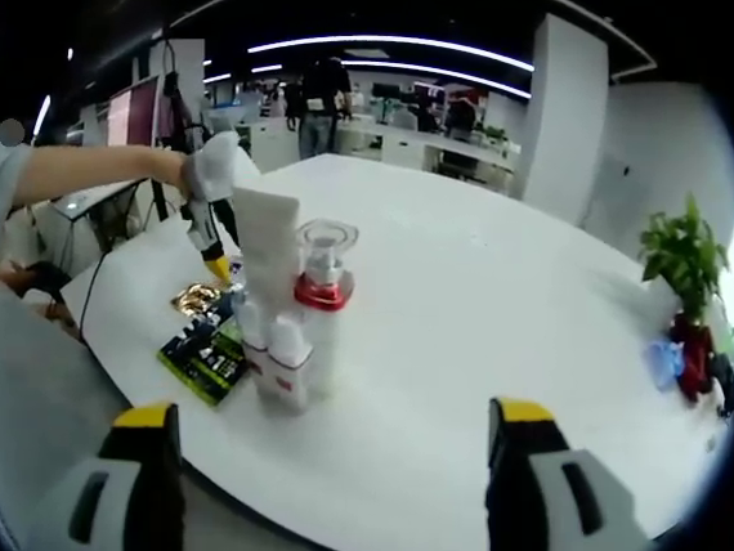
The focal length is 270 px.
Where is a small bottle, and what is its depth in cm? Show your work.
Pixel: (289, 352)
Edges: (269, 360), (308, 363)
Apparent size = sqrt((308 - 269)^2 + (363 - 360)^2) = 39 px
Actual size ≈ 2.9 cm
Distance from the camera = focal length * actual size / apparent size = 270 * 2.9 / 39 = 20.1 cm
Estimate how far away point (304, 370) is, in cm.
19.9
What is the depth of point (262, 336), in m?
0.190
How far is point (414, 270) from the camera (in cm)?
43.1
